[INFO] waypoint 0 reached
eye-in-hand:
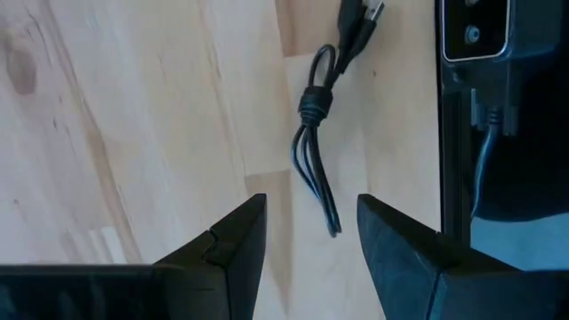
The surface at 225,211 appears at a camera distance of 0.19 m.
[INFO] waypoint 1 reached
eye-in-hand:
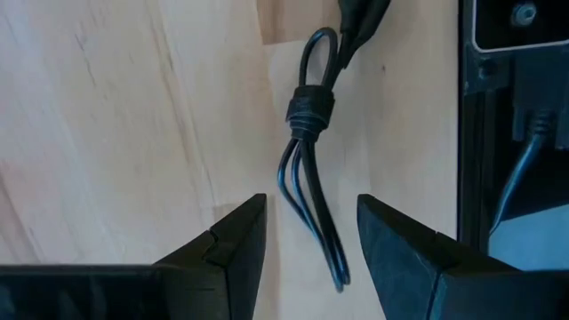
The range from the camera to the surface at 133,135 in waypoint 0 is 0.18 m.
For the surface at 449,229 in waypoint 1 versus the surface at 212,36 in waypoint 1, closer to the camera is the surface at 212,36 in waypoint 1.
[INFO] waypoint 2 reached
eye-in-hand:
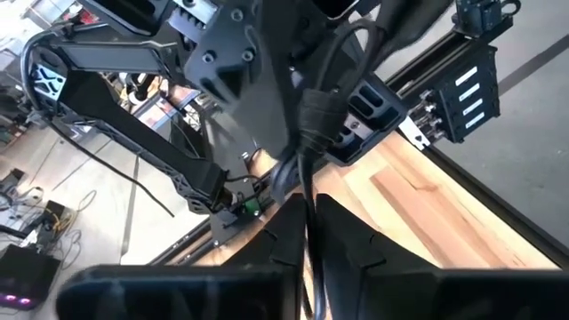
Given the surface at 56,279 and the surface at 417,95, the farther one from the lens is the surface at 56,279.
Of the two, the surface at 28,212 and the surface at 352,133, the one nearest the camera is the surface at 352,133.
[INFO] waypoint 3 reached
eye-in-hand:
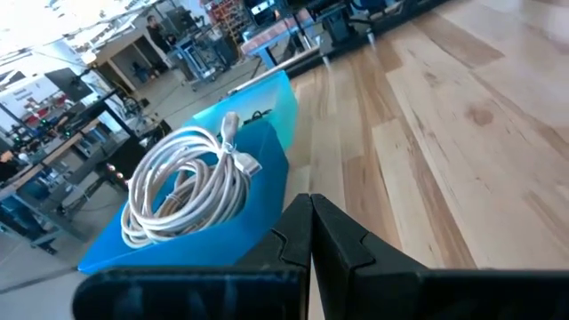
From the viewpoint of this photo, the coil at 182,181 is 0.42 m away.
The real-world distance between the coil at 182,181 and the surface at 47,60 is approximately 5.08 m.
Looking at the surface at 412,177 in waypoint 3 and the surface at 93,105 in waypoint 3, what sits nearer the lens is the surface at 412,177 in waypoint 3.
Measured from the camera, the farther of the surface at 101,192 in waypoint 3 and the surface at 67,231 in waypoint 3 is the surface at 101,192 in waypoint 3.
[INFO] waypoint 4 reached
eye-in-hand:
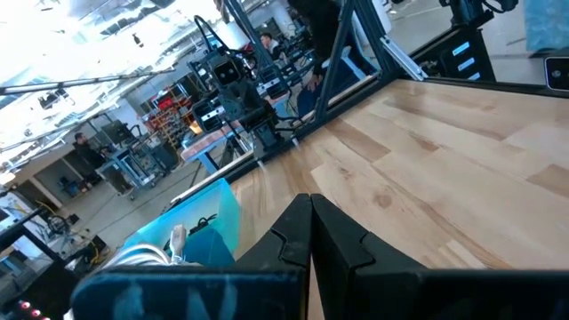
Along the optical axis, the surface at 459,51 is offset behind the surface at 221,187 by 0.16 m.
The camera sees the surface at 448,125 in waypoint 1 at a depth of 0.15 m.
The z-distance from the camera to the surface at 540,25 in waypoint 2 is 1.45 m.
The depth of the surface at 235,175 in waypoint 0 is 0.19 m.
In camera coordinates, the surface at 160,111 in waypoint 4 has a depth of 4.58 m.
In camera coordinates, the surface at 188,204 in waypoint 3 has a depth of 0.32 m.
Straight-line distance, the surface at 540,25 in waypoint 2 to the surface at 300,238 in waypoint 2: 2.02 m.
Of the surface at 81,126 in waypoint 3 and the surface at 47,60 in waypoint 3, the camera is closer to the surface at 81,126 in waypoint 3.
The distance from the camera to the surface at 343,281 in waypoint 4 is 0.06 m.
